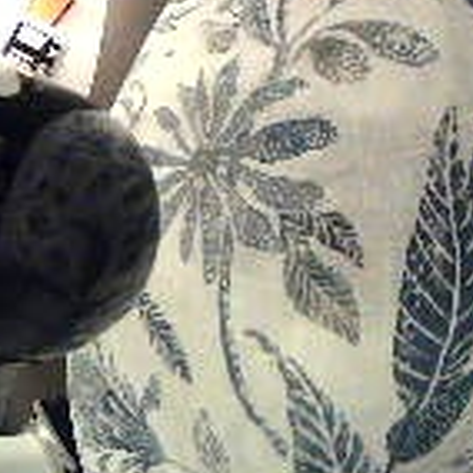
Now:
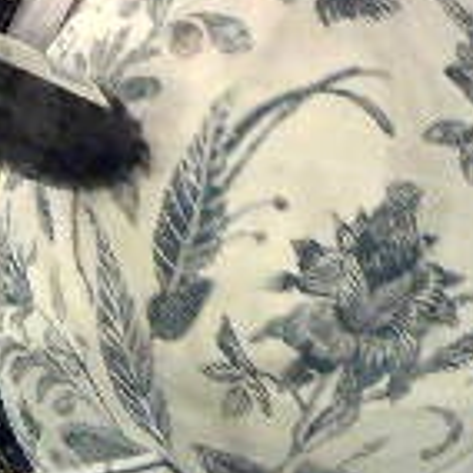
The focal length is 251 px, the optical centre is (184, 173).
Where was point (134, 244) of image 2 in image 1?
[360, 369]
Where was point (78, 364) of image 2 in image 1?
out of view
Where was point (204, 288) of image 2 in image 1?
[470, 382]
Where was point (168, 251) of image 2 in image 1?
[417, 362]
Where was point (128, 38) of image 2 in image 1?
[240, 74]
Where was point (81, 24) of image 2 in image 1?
[150, 76]
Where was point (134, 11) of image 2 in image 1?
[233, 42]
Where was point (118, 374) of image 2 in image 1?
out of view
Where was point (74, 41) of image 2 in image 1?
[146, 98]
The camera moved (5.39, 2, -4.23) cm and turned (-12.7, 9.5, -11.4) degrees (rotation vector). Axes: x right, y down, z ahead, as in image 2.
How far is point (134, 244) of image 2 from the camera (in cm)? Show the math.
In image 1: (360, 369)
Lens distortion: too large to triangulate
Depth ≈ 11.3 cm
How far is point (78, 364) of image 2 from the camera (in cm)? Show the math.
In image 1: out of view, so can't triangulate
Depth ≈ 11.5 cm
